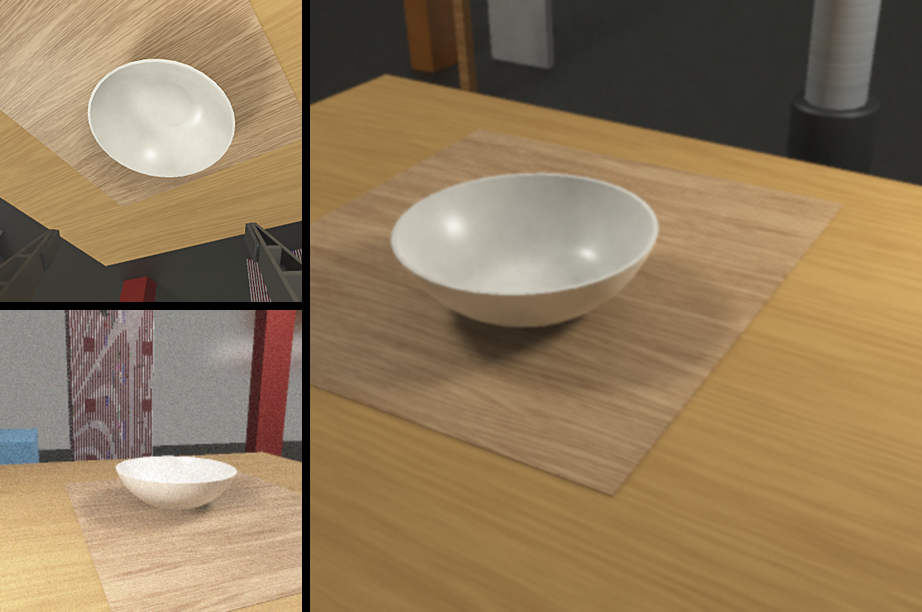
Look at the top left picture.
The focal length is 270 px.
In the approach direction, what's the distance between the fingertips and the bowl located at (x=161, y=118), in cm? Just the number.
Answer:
28.6
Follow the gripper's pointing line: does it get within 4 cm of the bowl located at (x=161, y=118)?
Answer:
yes
